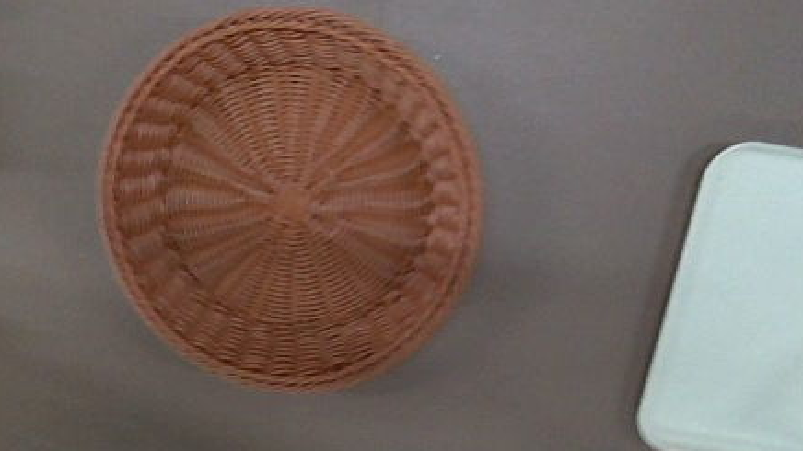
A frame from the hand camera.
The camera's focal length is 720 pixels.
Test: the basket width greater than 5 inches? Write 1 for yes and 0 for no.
1
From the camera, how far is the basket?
Estimated at 23.0 inches.
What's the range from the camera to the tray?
Around 23.1 inches.
